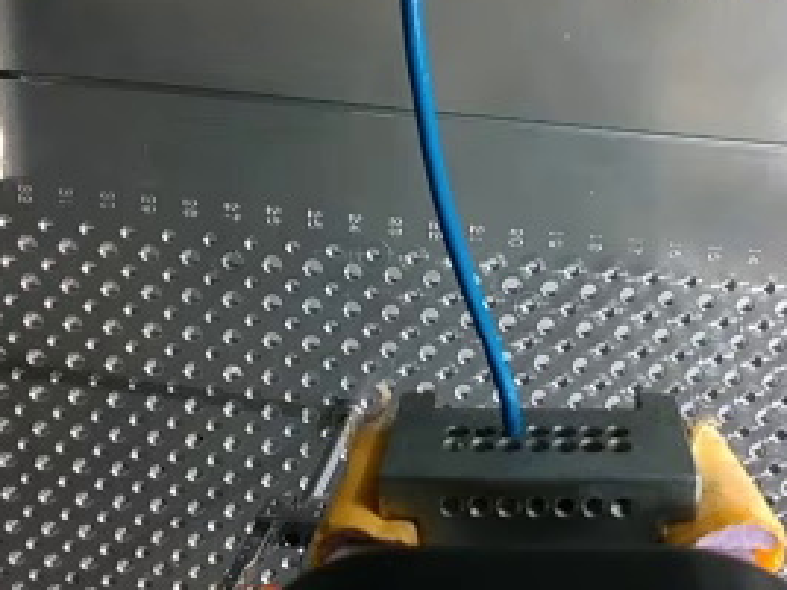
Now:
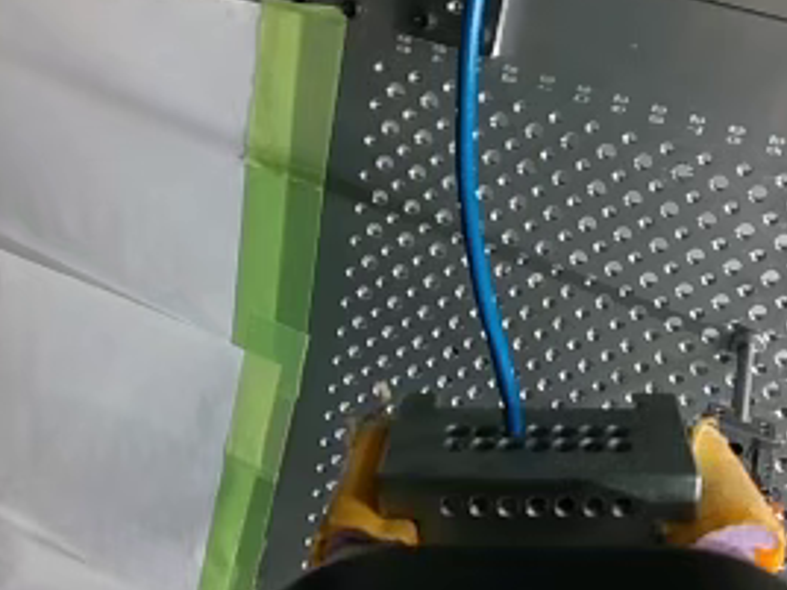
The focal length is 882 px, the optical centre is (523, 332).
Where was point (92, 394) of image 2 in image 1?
out of view
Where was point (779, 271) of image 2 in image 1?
[356, 338]
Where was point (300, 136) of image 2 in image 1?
out of view
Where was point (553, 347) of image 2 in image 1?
[160, 465]
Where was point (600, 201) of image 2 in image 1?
[159, 304]
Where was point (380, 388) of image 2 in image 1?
out of view
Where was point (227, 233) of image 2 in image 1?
out of view
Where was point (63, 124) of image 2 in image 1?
out of view
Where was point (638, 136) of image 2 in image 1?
[178, 233]
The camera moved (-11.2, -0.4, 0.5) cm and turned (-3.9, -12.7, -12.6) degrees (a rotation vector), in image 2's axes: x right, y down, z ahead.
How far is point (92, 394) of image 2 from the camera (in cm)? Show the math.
In image 1: out of view, so can't triangulate
Depth ~ 62.1 cm
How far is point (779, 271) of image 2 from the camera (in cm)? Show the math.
In image 1: (356, 338)
Lens distortion: small
Corrected for the turn = (356, 338) rotated by (3.9, 12.7, 12.6) degrees = (561, 264)
Disparity in x = 561 - 779 = -218 px
Pixels from centre = 561 - 523 = 38 px
Depth = (focal length * move right - pixels from centre * move ahead) / disparity = (882 * (-11.2) - 38 * 0.5) / (-218) = (-9878.4 - 19) / (-218) = -9897.4 / (-218) = 45.4 cm
